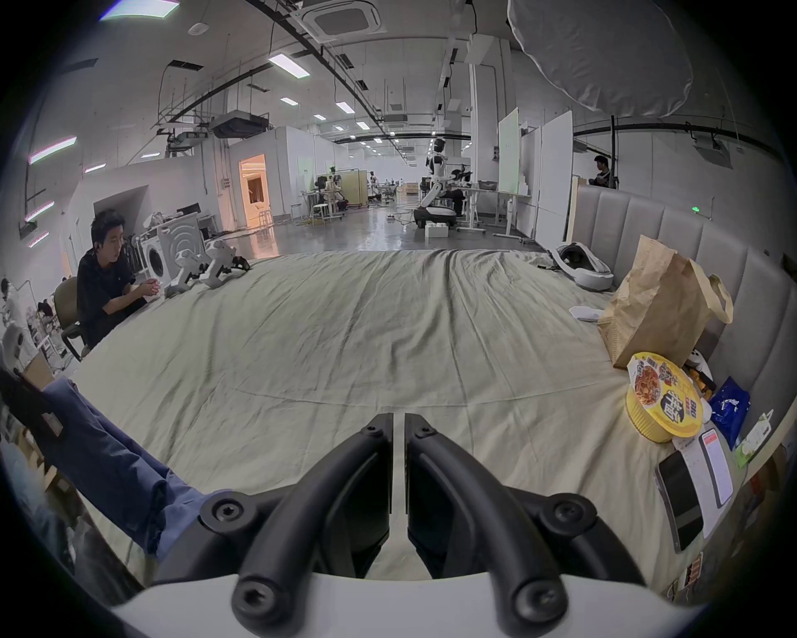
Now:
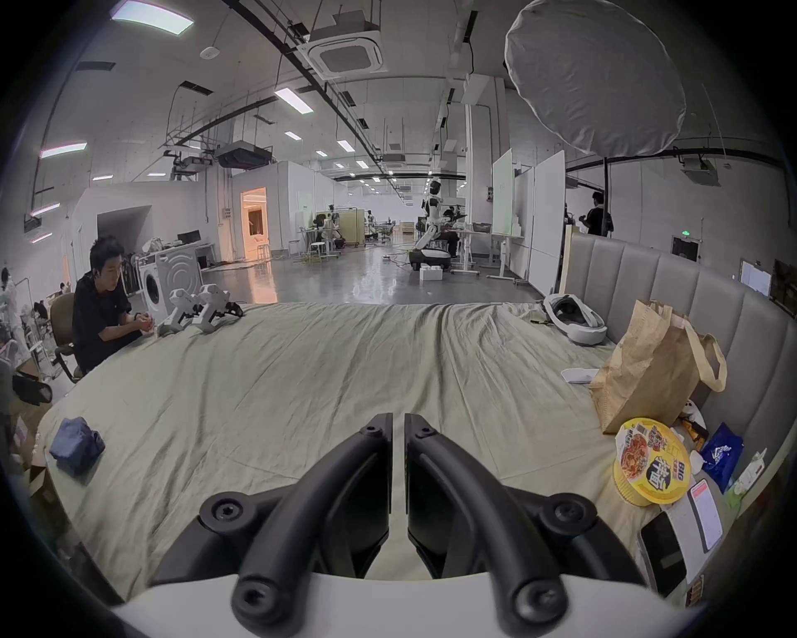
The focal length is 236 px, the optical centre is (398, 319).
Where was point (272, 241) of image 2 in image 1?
[273, 207]
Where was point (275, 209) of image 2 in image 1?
[274, 175]
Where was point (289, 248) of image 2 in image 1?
[291, 212]
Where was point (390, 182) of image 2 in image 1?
[392, 143]
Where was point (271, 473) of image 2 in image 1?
[281, 398]
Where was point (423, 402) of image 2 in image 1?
[434, 328]
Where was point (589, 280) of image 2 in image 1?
[595, 231]
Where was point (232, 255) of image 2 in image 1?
[234, 224]
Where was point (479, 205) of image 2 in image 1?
[485, 165]
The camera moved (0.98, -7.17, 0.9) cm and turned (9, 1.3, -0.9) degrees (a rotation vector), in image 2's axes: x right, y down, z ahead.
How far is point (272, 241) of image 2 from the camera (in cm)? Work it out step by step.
In image 1: (273, 207)
Lens distortion: too large to triangulate
Depth ≈ 615.7 cm
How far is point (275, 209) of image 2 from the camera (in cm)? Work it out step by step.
In image 1: (274, 175)
Lens distortion: too large to triangulate
Depth ≈ 583.1 cm
